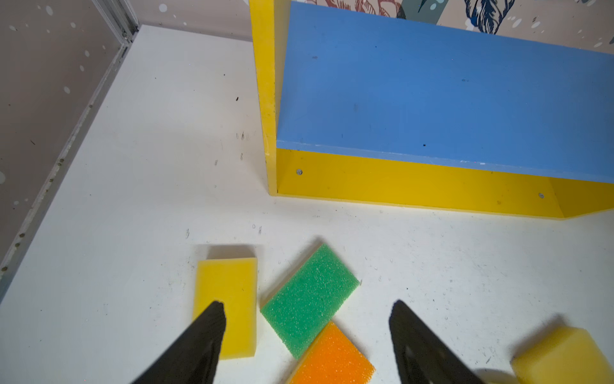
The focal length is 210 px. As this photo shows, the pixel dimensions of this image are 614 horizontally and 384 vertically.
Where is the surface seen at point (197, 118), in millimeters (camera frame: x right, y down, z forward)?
(-185, -109, 367)

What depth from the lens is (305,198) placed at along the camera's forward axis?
33.6 cm

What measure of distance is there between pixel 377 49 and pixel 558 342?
0.426 m

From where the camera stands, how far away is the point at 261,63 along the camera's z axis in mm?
130

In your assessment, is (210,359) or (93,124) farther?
(93,124)

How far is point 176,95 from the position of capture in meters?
0.379

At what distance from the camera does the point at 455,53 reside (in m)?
0.278

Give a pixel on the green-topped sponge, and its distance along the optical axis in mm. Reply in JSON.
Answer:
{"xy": [309, 300], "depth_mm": 269}

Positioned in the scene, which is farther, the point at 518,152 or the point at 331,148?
the point at 518,152

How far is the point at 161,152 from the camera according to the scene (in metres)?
0.338

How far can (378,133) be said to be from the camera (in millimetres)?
219

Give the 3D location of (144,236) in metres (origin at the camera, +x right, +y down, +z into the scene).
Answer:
(-0.220, 0.062, 0.293)

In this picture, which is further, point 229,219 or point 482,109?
point 229,219

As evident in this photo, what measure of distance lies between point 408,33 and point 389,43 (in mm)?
35

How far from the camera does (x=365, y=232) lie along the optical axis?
32.9 cm

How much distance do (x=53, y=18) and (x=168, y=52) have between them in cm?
15.3

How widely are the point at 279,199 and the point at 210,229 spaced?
104 mm

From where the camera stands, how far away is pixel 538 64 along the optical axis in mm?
290
